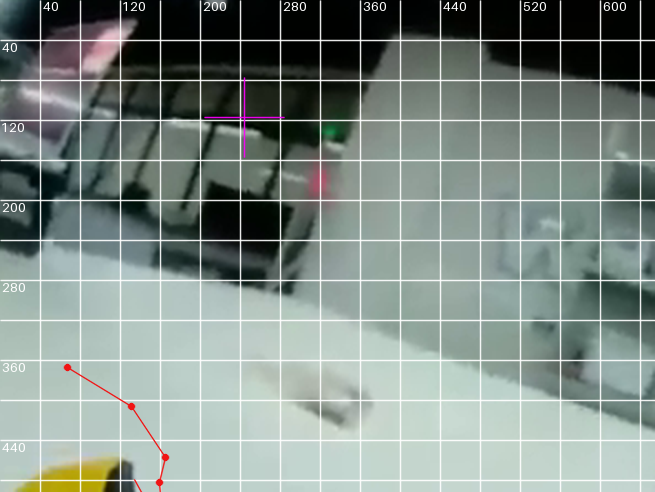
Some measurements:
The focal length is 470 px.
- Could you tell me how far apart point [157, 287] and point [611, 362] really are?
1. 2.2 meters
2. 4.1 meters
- 1
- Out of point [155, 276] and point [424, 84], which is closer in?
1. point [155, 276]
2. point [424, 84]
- 1
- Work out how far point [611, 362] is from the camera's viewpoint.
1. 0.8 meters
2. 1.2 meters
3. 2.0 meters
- 3
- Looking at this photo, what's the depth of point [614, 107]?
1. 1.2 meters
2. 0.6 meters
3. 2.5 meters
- 3
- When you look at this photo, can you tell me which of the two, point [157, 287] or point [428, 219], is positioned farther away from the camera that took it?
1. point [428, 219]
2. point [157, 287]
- 1
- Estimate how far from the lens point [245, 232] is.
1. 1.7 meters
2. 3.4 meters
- 2
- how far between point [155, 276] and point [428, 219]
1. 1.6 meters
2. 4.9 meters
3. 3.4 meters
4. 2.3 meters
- 4
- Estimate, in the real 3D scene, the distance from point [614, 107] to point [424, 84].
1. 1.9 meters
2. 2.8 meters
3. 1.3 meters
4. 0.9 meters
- 3
